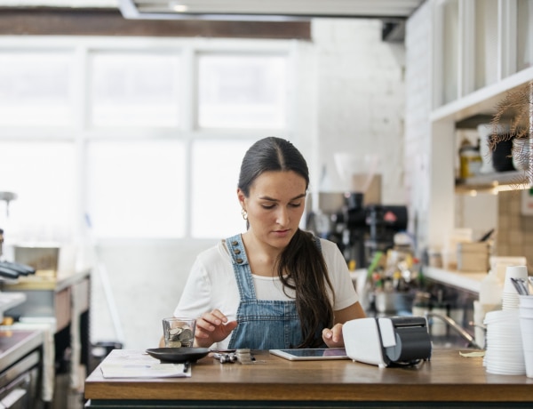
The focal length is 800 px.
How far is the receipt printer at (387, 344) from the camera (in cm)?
208.4
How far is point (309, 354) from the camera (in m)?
2.262
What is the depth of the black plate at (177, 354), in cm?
210.5
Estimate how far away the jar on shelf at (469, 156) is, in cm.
480.1
